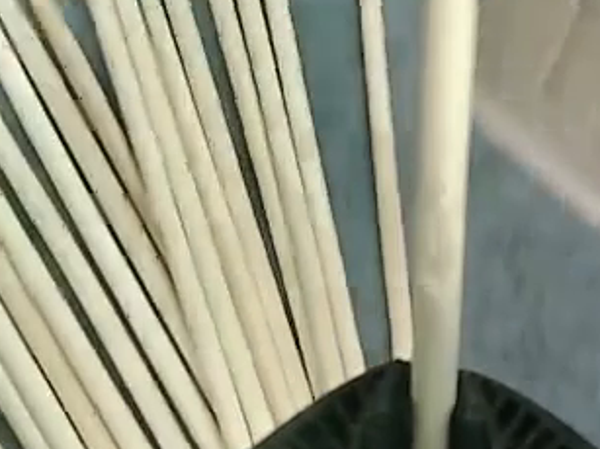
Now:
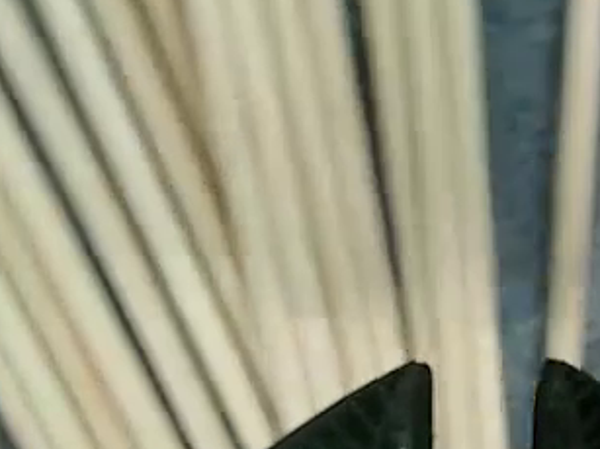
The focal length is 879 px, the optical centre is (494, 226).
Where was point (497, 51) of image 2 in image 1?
[333, 146]
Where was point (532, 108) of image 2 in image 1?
[360, 177]
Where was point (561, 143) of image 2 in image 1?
[382, 196]
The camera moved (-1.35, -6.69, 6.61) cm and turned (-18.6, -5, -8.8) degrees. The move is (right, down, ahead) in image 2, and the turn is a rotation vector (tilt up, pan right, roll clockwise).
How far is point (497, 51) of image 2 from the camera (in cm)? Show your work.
Match in image 1: (333, 146)
Lens distortion: small
Without the rotation = (333, 146) rotated by (18.6, 5, 8.8) degrees = (439, -178)
Parallax in y = -178 - 51 = -229 px
Pixels from centre = -178 - 226 = -404 px
Depth = (focal length * move down - pixels from centre * move ahead) / parallax = (879 * (-6.69) - (-404) * 6.61) / (-229) = (-5880.51 - (-2670.44)) / (-229) = -3210.07 / (-229) = 14.0 cm
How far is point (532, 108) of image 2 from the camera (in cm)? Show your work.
Match in image 1: (360, 177)
Lens distortion: small
Without the rotation = (360, 177) rotated by (18.6, 5, 8.8) degrees = (463, -139)
Parallax in y = -139 - 108 = -247 px
Pixels from centre = -139 - 226 = -365 px
Depth = (focal length * move down - pixels from centre * move ahead) / parallax = (879 * (-6.69) - (-365) * 6.61) / (-247) = (-5880.51 - (-2412.65)) / (-247) = -3467.86 / (-247) = 14.0 cm
